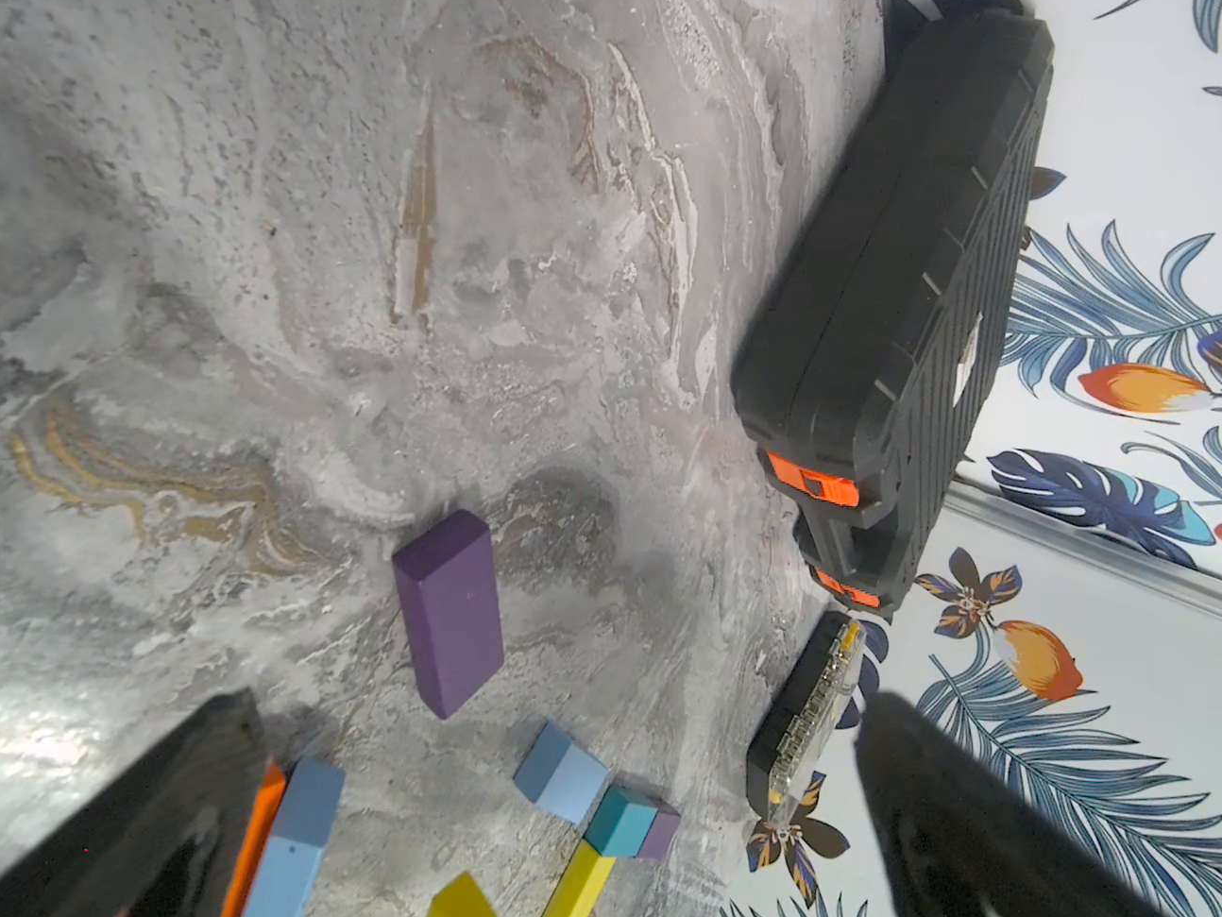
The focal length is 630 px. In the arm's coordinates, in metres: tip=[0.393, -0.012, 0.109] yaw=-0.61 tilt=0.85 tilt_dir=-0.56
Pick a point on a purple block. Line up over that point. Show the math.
Purple block: pixel (443, 563)
Going straight down, the gripper lands at: (257, 482)
Gap right in the image ≈ 0.041 m
Gap up in the image ≈ -0.041 m
Image right, in the arm's axes = (cos(yaw), sin(yaw)) = (cos(-0.61), sin(-0.61)) = (0.820, -0.573)
Image up, in the arm's axes = (-sin(yaw), cos(yaw)) = (0.573, 0.820)
Move = gap right · image right + gap up · image up = 0.041 · (0.820, -0.573) + (-0.041) · (0.573, 0.820) = (0.010, -0.057) m
Target = tip + move = (0.393, -0.012) + (0.010, -0.057) = (0.403, -0.069) m
Length of the move = √(0.010² + (-0.057)²) = 0.058 m
Already lined up (within 0.02 m)? 0.058 ≥ 0.02, so no
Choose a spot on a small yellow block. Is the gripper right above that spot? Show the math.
Small yellow block: pixel (582, 886)
Going straight down, the gripper lands at: (257, 482)
Gap right in the image ≈ 0.115 m
Gap up in the image ≈ -0.302 m
Image right, in the arm's axes = (cos(yaw), sin(yaw)) = (cos(-0.61), sin(-0.61)) = (0.820, -0.573)
Image up, in the arm's axes = (-sin(yaw), cos(yaw)) = (0.573, 0.820)
Move = gap right · image right + gap up · image up = 0.115 · (0.820, -0.573) + (-0.302) · (0.573, 0.820) = (-0.079, -0.314) m
Target = tip + move = (0.393, -0.012) + (-0.079, -0.314) = (0.314, -0.326) m
Length of the move = √((-0.079)² + (-0.314)²) = 0.324 m
Lined up (within 0.02 m)? 0.324 ≥ 0.02, so no
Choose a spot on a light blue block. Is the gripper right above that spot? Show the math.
Light blue block: pixel (563, 775)
Going straight down, the gripper lands at: (257, 482)
Gap right in the image ≈ 0.098 m
Gap up in the image ≈ -0.195 m
Image right, in the arm's axes = (cos(yaw), sin(yaw)) = (cos(-0.61), sin(-0.61)) = (0.820, -0.573)
Image up, in the arm's axes = (-sin(yaw), cos(yaw)) = (0.573, 0.820)
Move = gap right · image right + gap up · image up = 0.098 · (0.820, -0.573) + (-0.195) · (0.573, 0.820) = (-0.031, -0.216) m
Target = tip + move = (0.393, -0.012) + (-0.031, -0.216) = (0.362, -0.228) m
Length of the move = √((-0.031)² + (-0.216)²) = 0.218 m
Lined up (within 0.02 m)? 0.218 ≥ 0.02, so no
